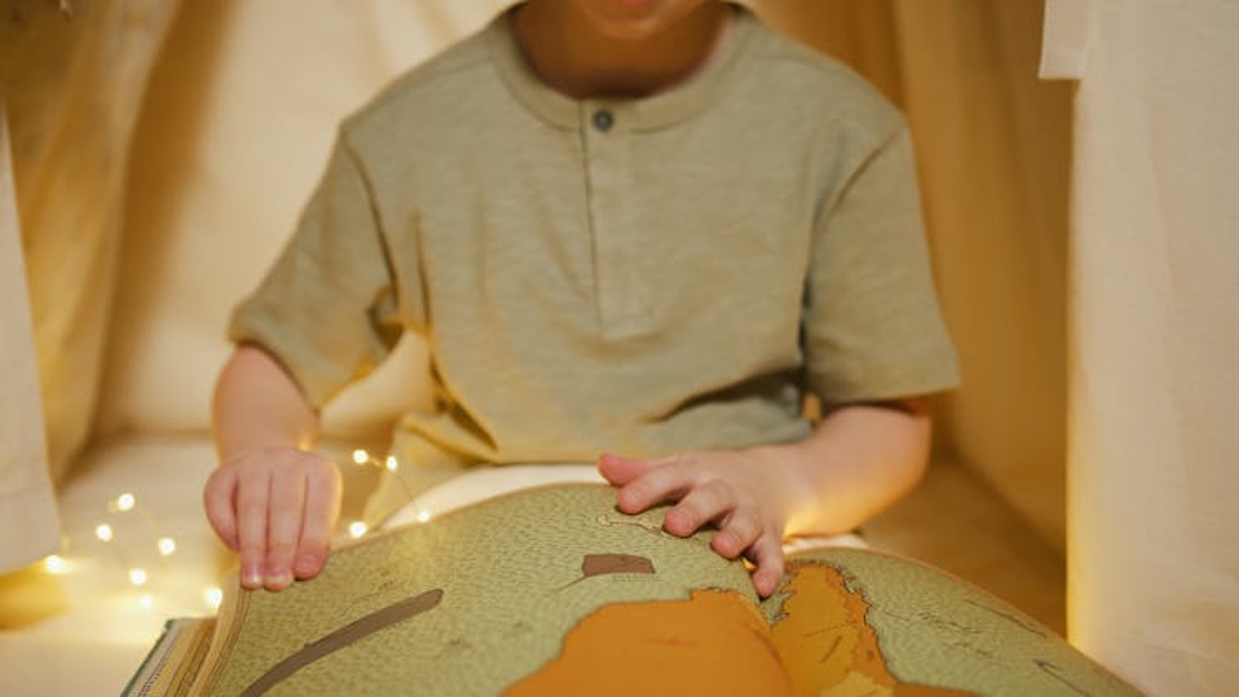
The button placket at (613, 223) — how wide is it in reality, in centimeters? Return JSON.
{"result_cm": 2.1}
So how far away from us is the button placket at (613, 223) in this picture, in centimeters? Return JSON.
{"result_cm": 90.8}
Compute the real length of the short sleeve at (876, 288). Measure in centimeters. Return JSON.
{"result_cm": 14.5}
